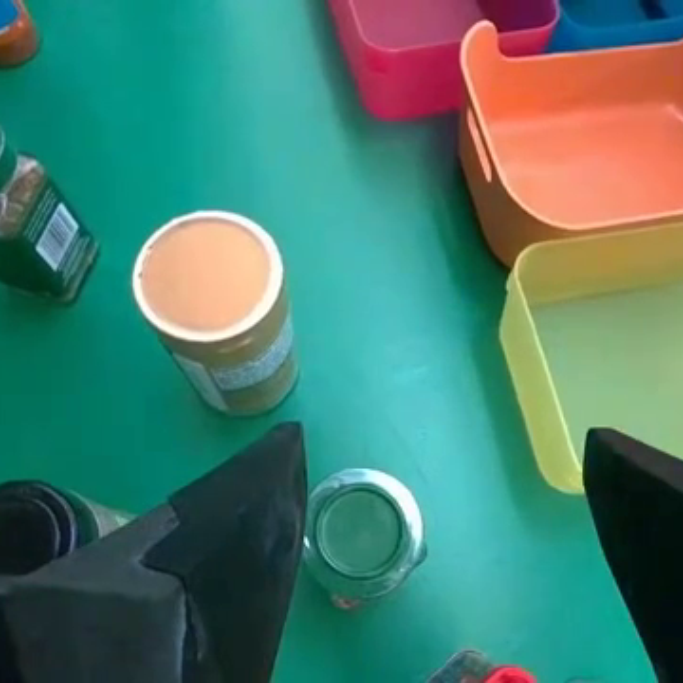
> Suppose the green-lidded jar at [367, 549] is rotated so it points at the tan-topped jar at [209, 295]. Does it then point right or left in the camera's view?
left
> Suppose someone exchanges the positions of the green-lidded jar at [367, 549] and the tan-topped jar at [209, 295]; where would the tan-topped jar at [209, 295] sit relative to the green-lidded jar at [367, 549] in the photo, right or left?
right
